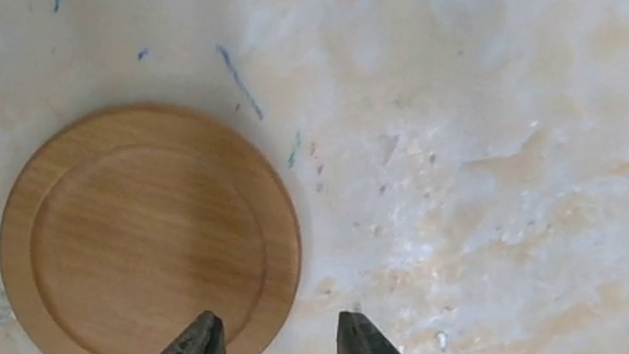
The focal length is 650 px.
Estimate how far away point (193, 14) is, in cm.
18.7
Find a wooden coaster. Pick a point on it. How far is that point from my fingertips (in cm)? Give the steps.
Where the fingertips would meet: at (284, 323), depth ≈ 14.9 cm
Wooden coaster: at (149, 221), depth ≈ 19.4 cm
Ahead = object depth − fingertip depth = 19.4 − 14.9 = 4.5 cm
Right of the fingertips ≈ -4.2 cm
Down from the fingertips ≈ -2.4 cm
Total distance = √(ahead² + right² + down²) = √(4.5² + (-4.2)² + (-2.4)²) = 6.6 cm
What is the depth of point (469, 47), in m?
0.194
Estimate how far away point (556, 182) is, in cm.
20.3
